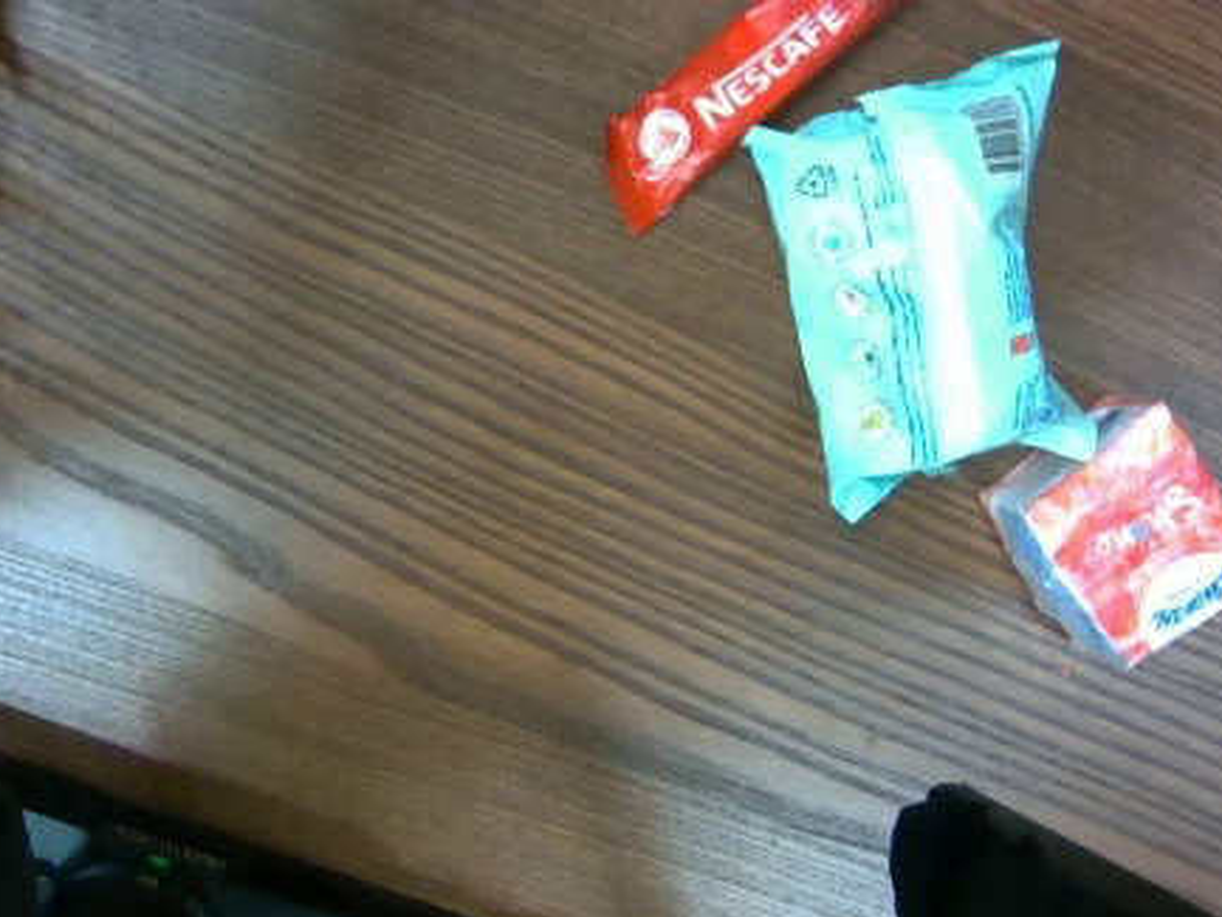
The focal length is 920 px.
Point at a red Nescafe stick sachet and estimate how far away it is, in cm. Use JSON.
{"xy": [690, 122], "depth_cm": 26.7}
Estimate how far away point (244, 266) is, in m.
0.290
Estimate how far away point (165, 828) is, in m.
0.340
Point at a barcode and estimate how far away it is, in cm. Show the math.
Location: (997, 117)
Endpoints: (988, 98), (1016, 169)
Size in the image = sqrt((1016 - 988)^2 + (169 - 98)^2) = 76 px
Real size ≈ 2.1 cm
Distance from the camera = focal length * real size / size in the image = 920 * 2.1 / 76 = 25.4 cm
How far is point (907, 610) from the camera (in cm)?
32.0
